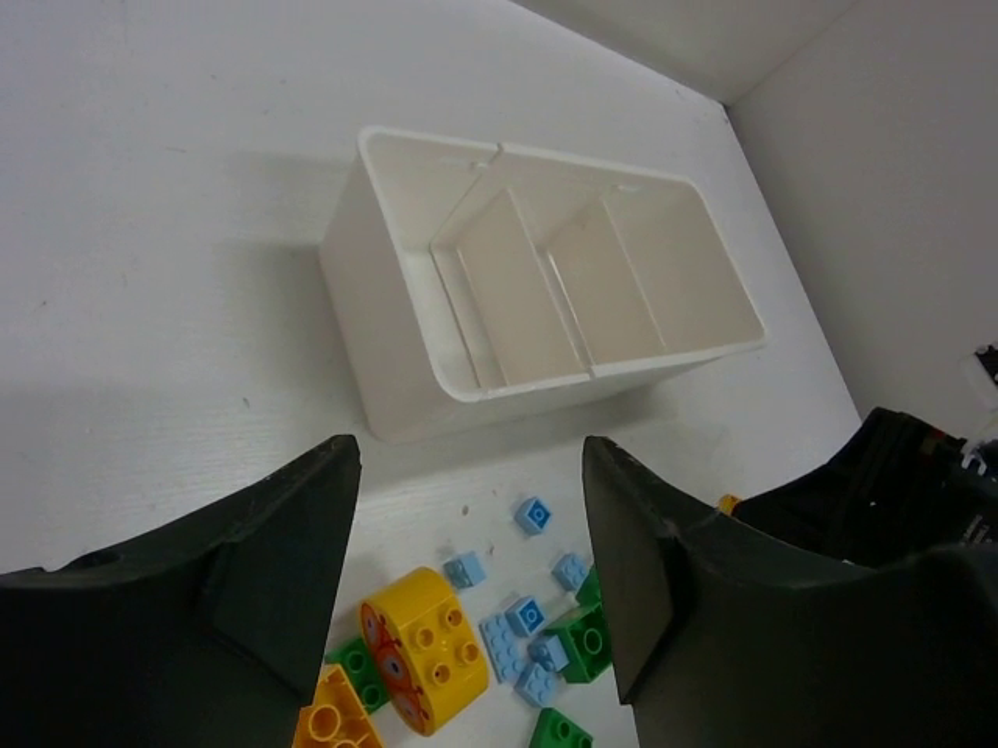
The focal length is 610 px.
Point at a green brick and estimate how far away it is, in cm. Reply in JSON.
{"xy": [351, 655], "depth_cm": 26.9}
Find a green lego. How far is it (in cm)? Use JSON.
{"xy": [587, 596], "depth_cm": 36.1}
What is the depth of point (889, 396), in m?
0.711
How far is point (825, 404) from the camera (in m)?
0.658
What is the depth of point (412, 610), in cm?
25.5
